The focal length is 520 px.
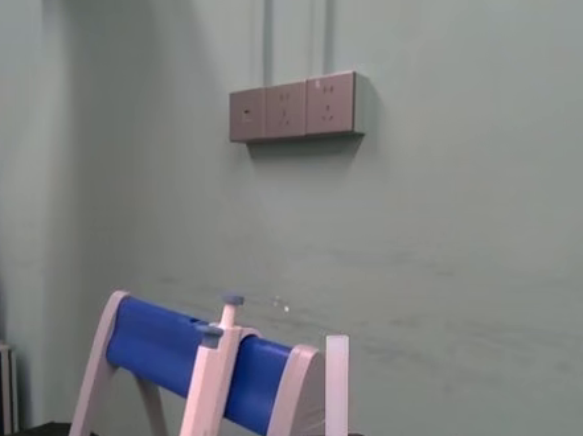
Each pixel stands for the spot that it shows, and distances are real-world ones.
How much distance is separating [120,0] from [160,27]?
0.568 ft

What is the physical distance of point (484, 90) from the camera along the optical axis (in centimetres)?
67.9

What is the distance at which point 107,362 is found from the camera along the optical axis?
0.55 metres

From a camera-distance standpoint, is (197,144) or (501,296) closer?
(501,296)

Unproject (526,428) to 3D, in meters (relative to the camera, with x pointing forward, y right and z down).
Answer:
(0.630, 0.298, 0.267)

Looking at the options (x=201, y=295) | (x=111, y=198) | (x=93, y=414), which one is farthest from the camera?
(x=111, y=198)

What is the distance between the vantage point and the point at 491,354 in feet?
2.17

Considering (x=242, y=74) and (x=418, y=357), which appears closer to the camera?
(x=418, y=357)

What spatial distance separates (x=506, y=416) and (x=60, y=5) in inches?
55.55

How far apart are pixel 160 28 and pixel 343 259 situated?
0.66 meters

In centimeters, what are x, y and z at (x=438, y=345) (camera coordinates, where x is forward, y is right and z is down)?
(71.0, 20.5, 17.8)

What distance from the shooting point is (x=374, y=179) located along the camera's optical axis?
0.78 m

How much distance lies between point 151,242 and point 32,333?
2.238ft

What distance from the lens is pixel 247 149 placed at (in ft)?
3.13

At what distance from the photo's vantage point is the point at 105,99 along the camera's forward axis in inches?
49.80

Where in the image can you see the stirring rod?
(337, 400)

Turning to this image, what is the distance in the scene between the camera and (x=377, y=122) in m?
0.78

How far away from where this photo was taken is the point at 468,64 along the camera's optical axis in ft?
2.27
